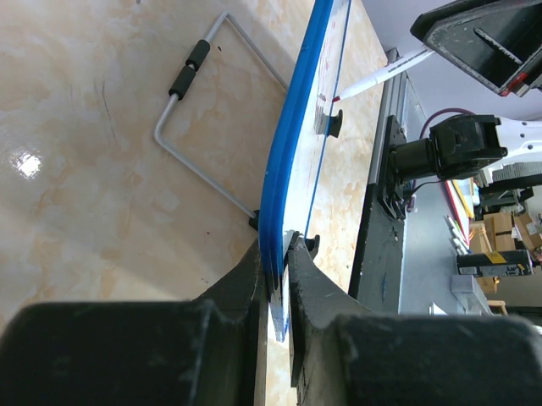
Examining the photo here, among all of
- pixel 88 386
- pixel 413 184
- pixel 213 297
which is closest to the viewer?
pixel 88 386

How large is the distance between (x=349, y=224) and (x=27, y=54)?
34.8 centimetres

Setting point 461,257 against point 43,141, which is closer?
point 43,141

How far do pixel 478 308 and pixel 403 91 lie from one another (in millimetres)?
543

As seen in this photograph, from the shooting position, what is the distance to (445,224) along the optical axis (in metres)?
0.802

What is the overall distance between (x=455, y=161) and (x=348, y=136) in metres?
0.155

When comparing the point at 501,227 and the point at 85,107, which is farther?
the point at 501,227

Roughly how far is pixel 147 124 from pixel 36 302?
117mm

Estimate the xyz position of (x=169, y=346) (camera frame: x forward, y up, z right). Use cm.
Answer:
(3.2, -1.4, -1.0)

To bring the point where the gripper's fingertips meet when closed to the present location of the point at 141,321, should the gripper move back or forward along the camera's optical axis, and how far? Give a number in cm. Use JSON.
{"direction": "back", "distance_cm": 11.6}

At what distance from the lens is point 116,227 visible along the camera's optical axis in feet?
0.609

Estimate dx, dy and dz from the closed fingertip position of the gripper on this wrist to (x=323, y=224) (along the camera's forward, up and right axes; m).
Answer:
(0.217, -0.004, 0.053)

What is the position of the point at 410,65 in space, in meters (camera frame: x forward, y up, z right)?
(0.249, 0.105, 0.102)

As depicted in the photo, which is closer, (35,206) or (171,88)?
(35,206)

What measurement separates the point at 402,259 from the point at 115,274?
458 millimetres

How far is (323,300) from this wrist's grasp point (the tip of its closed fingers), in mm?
65

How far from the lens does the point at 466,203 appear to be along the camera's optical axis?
0.977m

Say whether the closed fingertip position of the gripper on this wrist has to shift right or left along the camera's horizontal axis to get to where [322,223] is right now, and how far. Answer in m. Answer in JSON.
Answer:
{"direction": "right", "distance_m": 0.051}

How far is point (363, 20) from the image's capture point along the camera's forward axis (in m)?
0.593

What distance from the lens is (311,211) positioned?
35.0 cm

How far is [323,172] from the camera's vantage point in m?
0.385

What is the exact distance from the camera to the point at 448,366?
3.1cm

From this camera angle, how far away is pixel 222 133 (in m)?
0.263

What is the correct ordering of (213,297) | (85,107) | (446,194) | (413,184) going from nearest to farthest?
(213,297), (85,107), (413,184), (446,194)

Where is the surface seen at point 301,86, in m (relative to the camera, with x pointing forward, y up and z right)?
(0.087, 0.031, 0.007)

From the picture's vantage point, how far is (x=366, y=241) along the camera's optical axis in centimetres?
43.6

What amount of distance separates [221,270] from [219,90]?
0.143 metres
